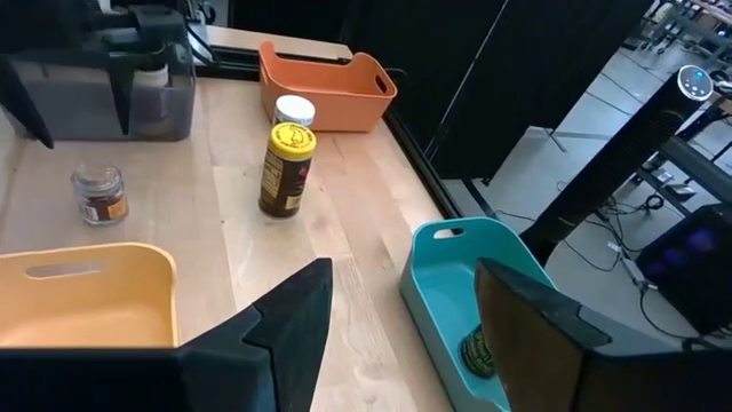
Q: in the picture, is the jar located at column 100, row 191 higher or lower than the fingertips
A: Higher
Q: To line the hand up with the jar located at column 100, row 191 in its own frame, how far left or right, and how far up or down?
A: Left: 26.0 cm, down: 4.9 cm
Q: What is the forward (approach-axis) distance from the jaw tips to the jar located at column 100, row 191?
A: 22.6 cm
